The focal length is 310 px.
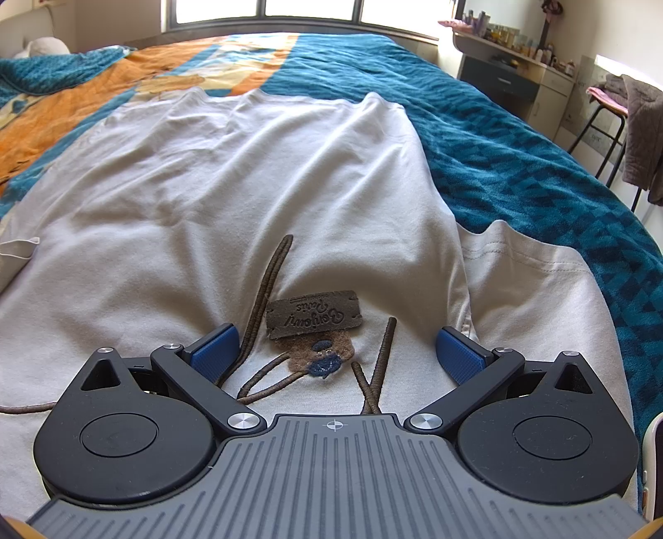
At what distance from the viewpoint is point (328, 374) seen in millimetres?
119

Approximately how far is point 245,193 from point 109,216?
4.24 inches

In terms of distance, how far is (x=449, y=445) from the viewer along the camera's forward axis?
50 mm

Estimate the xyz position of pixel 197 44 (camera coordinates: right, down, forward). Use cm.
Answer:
(-58.1, -88.6, 93.3)

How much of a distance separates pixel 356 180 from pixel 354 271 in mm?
92

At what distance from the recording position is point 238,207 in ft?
0.631

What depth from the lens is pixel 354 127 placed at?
28.7 cm

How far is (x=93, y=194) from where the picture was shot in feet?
0.640

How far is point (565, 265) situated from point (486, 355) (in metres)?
0.115

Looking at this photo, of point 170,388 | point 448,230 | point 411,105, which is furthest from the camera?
point 411,105

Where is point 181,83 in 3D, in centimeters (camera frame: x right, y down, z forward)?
(-28.7, -32.3, 44.3)

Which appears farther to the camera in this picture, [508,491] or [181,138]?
[181,138]

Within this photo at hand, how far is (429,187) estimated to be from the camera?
207mm

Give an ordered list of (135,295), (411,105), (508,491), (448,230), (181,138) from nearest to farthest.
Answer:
(508,491) < (135,295) < (448,230) < (181,138) < (411,105)

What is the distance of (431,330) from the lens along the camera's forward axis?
143 mm

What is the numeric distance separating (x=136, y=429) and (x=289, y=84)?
19.74 inches

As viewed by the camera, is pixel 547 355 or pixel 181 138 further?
pixel 181 138

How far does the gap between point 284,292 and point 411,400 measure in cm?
7.9

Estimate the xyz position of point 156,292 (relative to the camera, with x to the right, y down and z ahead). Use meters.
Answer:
(-0.095, 0.016, 0.140)

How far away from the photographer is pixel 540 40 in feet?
4.828

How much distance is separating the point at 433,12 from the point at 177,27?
1.751 metres

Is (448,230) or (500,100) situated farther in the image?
(500,100)

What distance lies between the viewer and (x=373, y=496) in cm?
3.7
